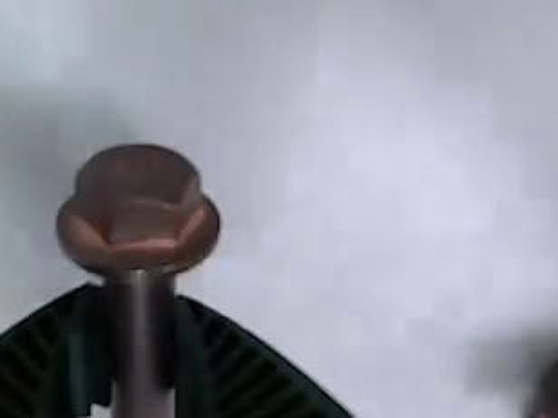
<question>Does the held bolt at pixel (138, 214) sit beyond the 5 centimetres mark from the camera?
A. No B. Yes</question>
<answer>B</answer>
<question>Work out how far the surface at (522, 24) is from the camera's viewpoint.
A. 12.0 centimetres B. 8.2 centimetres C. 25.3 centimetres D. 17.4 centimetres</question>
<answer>A</answer>
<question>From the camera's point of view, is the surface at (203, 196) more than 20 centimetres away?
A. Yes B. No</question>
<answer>B</answer>
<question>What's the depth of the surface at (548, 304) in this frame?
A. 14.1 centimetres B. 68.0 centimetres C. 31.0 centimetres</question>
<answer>A</answer>
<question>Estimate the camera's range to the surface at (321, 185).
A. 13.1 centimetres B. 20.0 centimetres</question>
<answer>A</answer>
